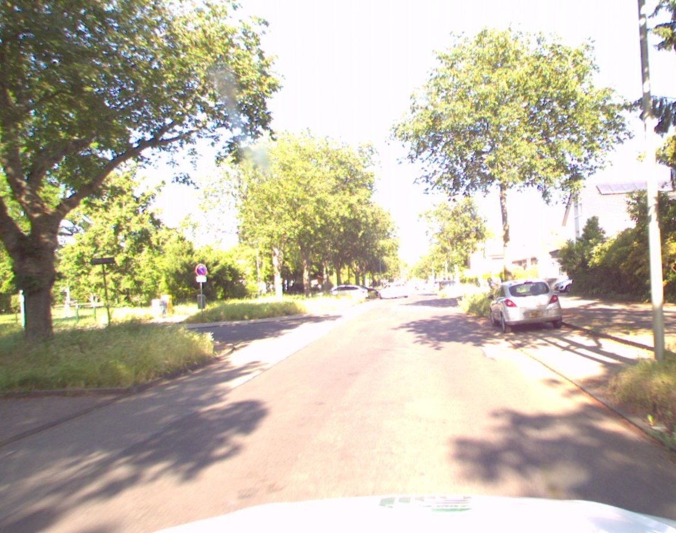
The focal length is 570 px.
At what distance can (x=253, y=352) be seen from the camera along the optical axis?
571 inches

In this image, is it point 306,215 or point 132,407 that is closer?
point 132,407

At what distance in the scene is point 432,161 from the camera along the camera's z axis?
22.6m

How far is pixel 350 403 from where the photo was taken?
23.8 feet

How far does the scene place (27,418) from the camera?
27.5 ft

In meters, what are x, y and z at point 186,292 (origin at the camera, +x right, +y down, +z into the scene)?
(-11.27, 2.05, 45.96)

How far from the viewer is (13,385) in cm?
1055

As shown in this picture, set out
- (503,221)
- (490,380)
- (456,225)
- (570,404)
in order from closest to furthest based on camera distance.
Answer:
(570,404)
(490,380)
(503,221)
(456,225)

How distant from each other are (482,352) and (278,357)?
4567 mm

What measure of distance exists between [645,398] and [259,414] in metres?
4.54

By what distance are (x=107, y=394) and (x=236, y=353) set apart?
495 cm

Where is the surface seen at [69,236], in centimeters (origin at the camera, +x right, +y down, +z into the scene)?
(-2561, -283, 6003)

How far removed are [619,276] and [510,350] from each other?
1596 cm

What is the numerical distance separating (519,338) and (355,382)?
6.94m

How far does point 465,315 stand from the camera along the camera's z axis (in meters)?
23.9

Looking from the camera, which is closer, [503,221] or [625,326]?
[625,326]

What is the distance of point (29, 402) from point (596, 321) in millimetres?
13110

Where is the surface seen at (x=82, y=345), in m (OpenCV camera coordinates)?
(-5.16, 1.61, 12.62)

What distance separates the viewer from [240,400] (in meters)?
8.16

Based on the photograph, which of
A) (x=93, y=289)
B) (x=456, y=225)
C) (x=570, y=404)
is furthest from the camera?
(x=456, y=225)

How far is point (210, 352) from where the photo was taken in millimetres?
13843

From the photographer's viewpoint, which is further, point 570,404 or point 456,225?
point 456,225

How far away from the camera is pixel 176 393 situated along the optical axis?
9.45 m
